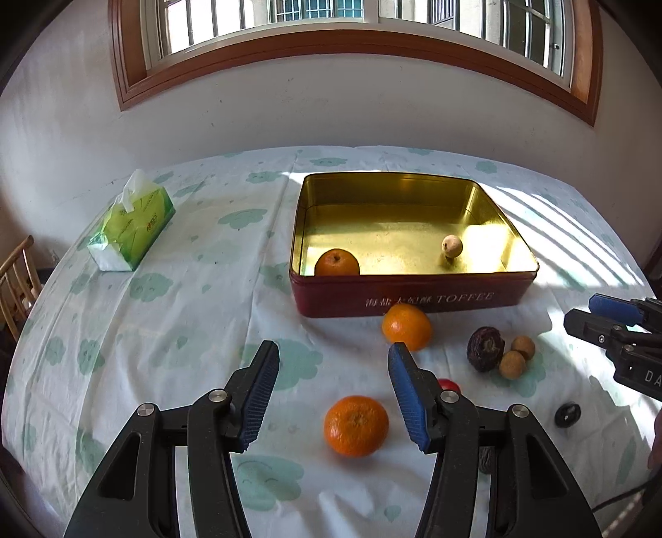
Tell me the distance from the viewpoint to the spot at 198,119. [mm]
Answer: 537
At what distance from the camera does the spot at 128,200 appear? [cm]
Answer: 25.0
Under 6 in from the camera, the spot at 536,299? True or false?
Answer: false
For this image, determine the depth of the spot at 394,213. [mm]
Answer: 319
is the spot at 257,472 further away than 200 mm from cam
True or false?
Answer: false
